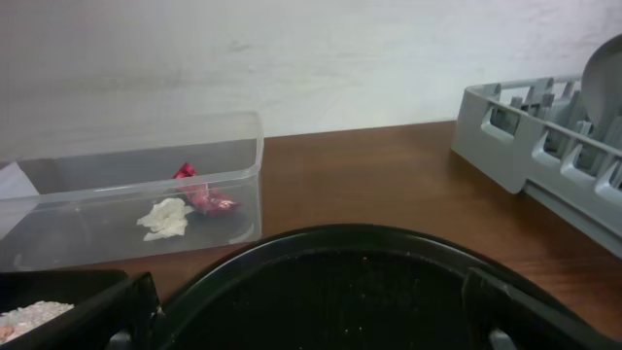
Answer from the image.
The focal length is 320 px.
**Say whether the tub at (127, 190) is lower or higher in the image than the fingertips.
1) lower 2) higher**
2) higher

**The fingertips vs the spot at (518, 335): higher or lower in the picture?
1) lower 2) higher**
2) higher

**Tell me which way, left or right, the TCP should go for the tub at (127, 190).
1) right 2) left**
2) left

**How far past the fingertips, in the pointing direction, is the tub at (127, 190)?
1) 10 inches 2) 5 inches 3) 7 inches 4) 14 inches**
3) 7 inches

